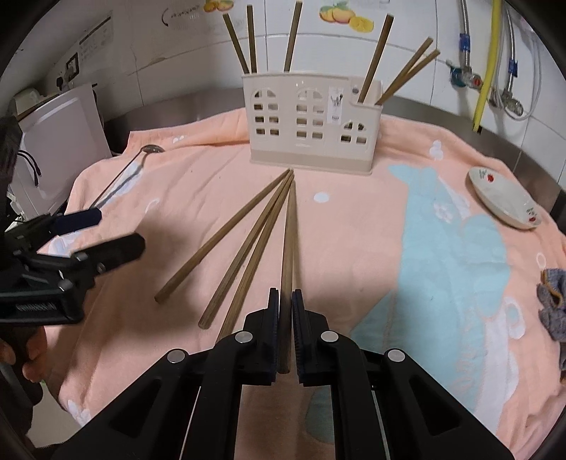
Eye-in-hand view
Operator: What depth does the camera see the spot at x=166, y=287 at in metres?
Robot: 0.17 metres
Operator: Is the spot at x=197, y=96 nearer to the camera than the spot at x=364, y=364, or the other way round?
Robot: the spot at x=364, y=364
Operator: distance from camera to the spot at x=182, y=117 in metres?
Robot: 0.39 metres
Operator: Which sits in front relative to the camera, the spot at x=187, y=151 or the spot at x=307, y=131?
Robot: the spot at x=307, y=131
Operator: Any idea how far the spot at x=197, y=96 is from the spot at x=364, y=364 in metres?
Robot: 0.49 metres
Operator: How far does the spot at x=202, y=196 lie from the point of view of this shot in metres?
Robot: 0.26 metres
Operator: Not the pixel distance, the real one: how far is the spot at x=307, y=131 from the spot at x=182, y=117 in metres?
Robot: 0.31 metres
